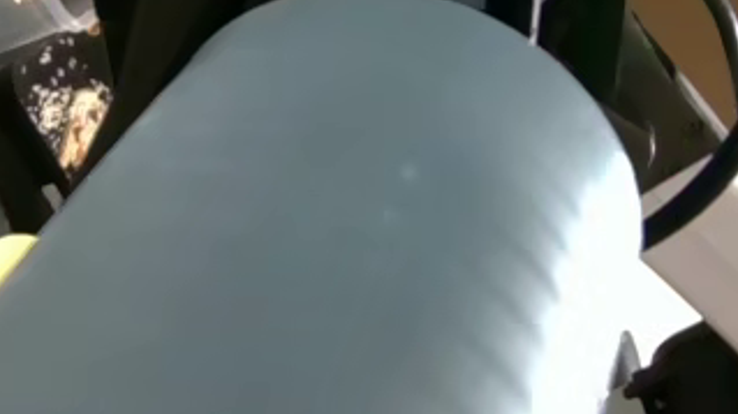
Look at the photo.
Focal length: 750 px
I'd like to know which is nearer the camera: the spot at <556, 86> or the spot at <197, 308>. spot at <197, 308>
I'm wondering how far the spot at <621, 193> is from the spot at <556, 86>. In centimeters, please. 1.7
Report the depth difference of the spot at <713, 130> with respect to the spot at <517, 130>. In centimeters, please. 17.8
Roughly how far is the spot at <96, 341> from the spot at <713, 130> in the actual scene? In centimeters, please. 25.0
Depth of the spot at <128, 352> from the viewer? In centimeters, please. 6.0
Work out how far the spot at <96, 341> is from the camera's viewpoint. In centimeters, please. 6.1
